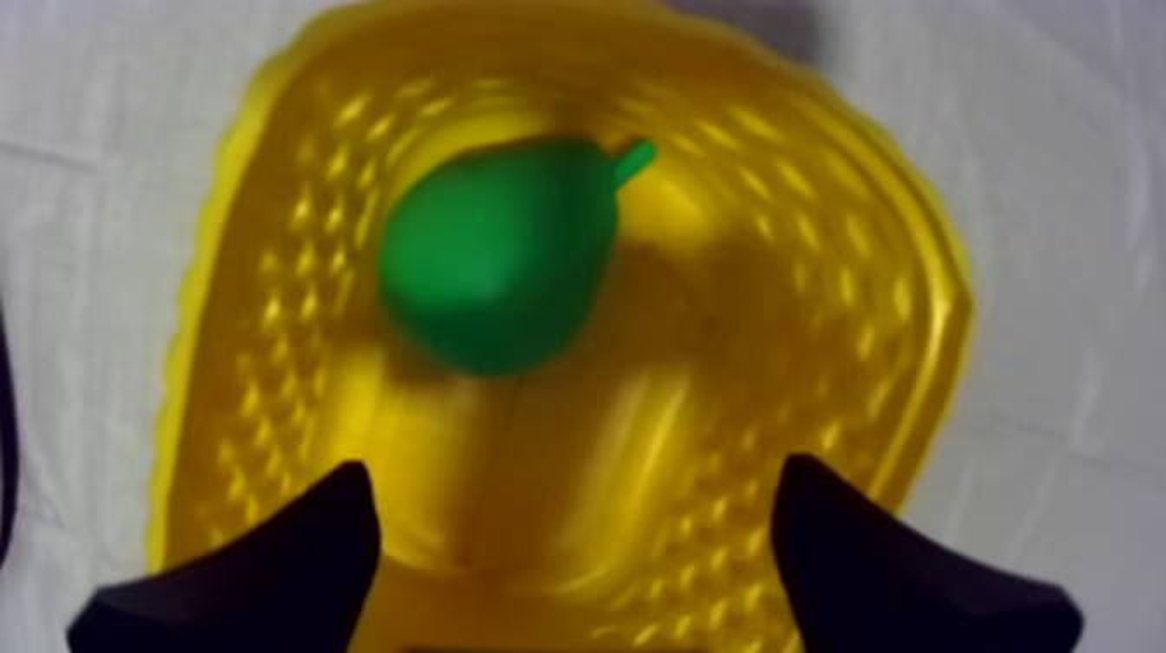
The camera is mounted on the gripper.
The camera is 236 mm above the work surface.
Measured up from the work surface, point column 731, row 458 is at 30 mm.
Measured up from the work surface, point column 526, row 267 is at 43 mm.
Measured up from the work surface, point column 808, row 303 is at 40 mm.
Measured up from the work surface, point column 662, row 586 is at 29 mm.
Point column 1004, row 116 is 0 mm above the work surface.
